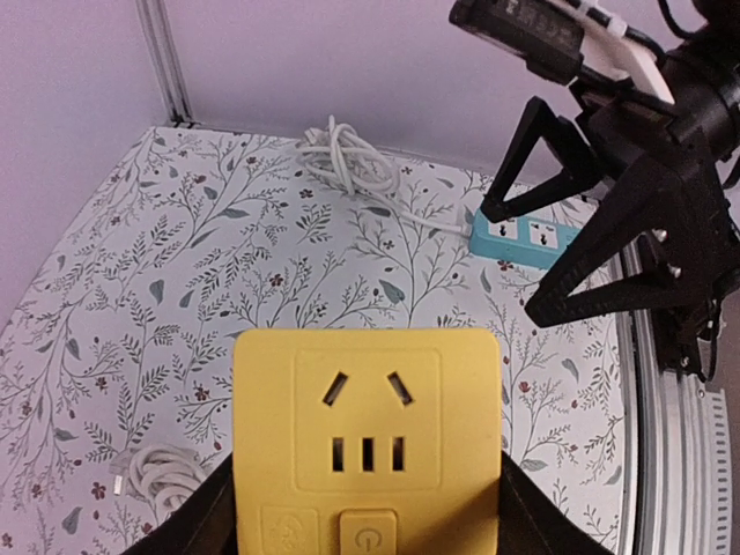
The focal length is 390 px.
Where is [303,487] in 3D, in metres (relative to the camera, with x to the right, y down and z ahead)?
(-0.013, 0.045, 0.073)

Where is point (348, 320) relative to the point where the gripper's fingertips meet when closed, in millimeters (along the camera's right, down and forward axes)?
(-18, -5, 285)

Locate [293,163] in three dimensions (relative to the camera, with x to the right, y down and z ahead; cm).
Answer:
(-9.7, -14.3, 50.4)

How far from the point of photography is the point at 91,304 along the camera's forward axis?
370mm

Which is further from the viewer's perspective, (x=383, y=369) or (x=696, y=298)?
(x=696, y=298)

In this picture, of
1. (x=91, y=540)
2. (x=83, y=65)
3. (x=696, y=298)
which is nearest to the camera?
(x=696, y=298)

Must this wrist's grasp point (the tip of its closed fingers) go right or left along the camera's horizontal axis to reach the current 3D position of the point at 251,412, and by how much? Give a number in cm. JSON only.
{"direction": "left", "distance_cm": 2.5}

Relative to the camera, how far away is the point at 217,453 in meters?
0.298

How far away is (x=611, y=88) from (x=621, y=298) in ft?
0.306

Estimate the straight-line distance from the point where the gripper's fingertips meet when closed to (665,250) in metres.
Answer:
0.127

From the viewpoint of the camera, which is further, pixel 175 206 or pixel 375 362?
pixel 175 206

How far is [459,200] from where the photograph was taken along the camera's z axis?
0.477m

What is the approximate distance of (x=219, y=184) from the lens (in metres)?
0.479

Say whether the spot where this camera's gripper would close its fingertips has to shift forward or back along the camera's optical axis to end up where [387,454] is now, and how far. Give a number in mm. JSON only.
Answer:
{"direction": "back", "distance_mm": 17}

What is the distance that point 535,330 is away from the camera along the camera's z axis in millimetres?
379

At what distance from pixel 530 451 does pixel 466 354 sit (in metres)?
0.296

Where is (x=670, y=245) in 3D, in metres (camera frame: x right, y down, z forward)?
(0.109, -0.009, 0.112)

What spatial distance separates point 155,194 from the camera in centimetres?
46.7

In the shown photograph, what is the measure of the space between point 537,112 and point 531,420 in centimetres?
26.6

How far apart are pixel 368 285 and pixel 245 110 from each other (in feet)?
1.299

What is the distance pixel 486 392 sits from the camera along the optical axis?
0.079 m

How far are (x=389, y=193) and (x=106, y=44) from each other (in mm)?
448

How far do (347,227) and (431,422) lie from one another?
37.7cm

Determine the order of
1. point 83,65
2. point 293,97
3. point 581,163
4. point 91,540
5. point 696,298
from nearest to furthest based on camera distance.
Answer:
point 696,298
point 581,163
point 91,540
point 83,65
point 293,97

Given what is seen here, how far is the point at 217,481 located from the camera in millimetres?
75

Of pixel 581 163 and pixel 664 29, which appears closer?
pixel 581 163

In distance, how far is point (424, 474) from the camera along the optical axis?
7.5cm
